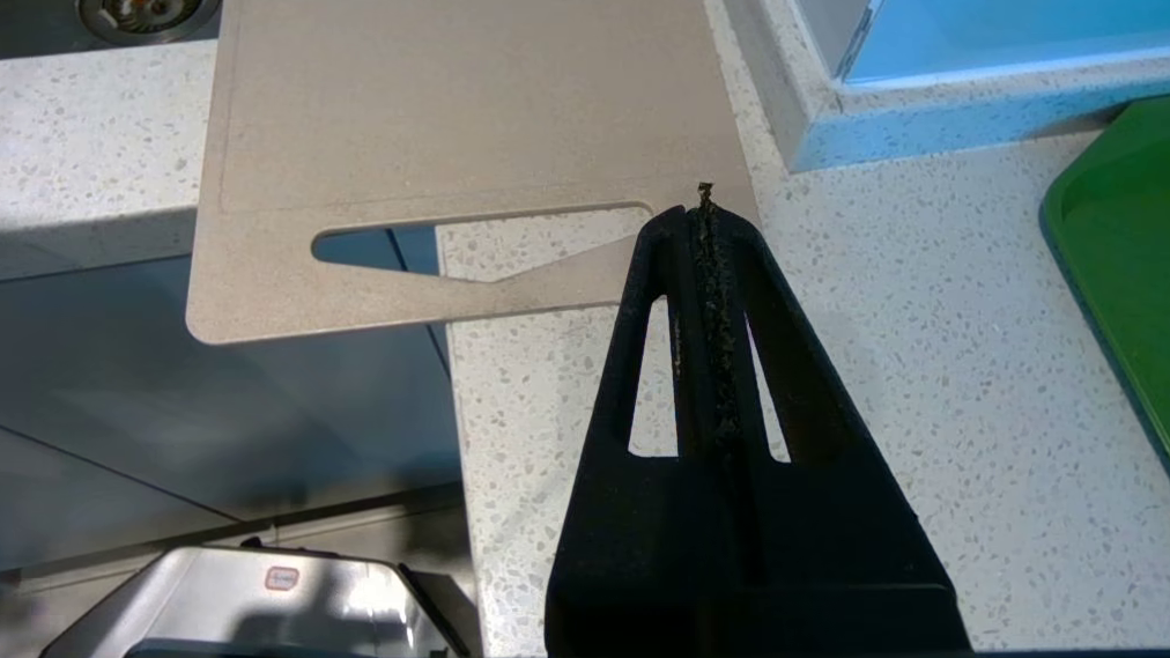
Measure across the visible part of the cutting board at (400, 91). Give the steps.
Actual size: about 23.5 cm
Edge pixels: (213, 91), (726, 91)
Size in the image = 726 - 213 = 513 px
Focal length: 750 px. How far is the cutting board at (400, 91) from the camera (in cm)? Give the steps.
Depth = focal length * actual size / size in the image = 750 * 23.5 / 513 = 34.4 cm
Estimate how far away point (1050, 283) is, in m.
0.322
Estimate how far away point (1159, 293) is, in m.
0.325
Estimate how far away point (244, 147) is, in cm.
32.2
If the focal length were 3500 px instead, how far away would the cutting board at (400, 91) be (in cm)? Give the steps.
Depth = focal length * actual size / size in the image = 3500 * 23.5 / 513 = 160.3 cm
